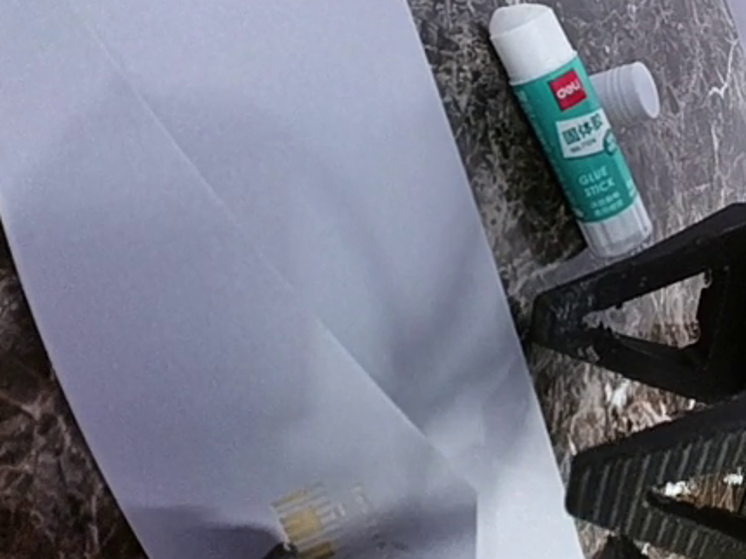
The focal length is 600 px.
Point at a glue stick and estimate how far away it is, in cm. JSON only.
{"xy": [559, 99], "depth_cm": 17.0}
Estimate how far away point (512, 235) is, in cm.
17.3
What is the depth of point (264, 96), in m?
0.114
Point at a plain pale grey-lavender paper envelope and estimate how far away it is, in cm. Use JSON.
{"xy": [288, 82], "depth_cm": 11.9}
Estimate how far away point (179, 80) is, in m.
0.101
